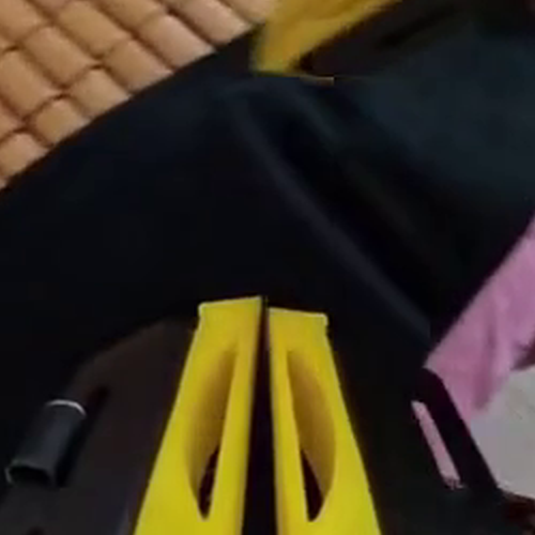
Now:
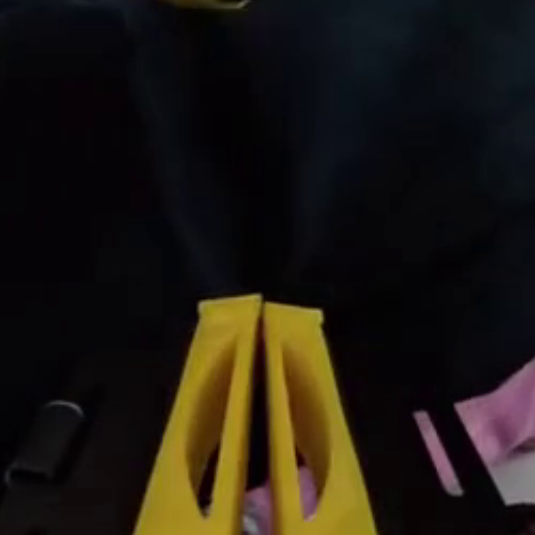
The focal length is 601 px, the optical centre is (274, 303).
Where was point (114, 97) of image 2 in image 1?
out of view
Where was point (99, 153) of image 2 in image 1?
out of view
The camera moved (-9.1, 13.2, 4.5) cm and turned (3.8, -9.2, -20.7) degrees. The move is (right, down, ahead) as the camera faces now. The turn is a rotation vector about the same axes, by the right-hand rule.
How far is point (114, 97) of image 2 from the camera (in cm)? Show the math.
Same point in image 1: out of view, so can't triangulate
Depth: about 20.1 cm
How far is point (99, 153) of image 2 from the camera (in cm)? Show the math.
Same point in image 1: out of view, so can't triangulate
Depth: about 19.7 cm
